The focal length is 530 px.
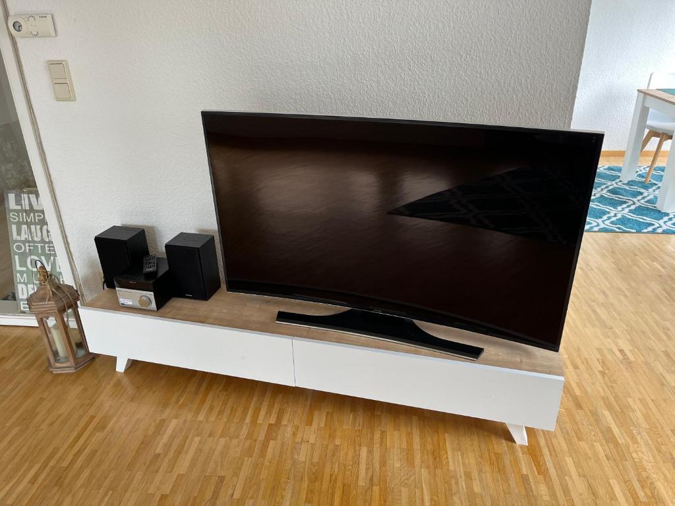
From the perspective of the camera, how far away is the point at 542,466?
188 centimetres

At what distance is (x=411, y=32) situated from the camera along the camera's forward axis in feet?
6.08

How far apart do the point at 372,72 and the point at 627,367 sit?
5.61 ft

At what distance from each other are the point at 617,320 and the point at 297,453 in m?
1.79

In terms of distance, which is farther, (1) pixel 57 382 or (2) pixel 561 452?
(1) pixel 57 382

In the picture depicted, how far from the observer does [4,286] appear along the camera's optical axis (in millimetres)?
2707

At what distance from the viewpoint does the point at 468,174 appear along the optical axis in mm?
1645

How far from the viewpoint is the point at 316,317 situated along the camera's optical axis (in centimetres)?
209

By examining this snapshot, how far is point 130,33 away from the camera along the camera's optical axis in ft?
6.76

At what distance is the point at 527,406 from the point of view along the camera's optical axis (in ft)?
6.05

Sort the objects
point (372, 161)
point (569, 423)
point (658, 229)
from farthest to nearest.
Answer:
point (658, 229), point (569, 423), point (372, 161)

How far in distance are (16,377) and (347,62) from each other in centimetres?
200

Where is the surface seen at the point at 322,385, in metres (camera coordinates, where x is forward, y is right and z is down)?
(2.06, -0.06, 0.52)

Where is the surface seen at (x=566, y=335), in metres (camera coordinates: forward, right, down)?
(2.59, 1.13, 0.41)

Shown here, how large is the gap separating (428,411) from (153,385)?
47.1 inches

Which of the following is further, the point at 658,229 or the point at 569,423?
the point at 658,229

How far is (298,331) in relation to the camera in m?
2.04

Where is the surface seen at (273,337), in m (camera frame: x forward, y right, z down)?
(2.02, -0.25, 0.32)

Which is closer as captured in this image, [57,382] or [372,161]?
[372,161]

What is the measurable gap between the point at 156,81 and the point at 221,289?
908 mm

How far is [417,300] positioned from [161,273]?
3.52 ft

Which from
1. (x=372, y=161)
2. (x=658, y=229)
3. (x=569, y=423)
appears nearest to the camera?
(x=372, y=161)

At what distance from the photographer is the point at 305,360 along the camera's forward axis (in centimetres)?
202
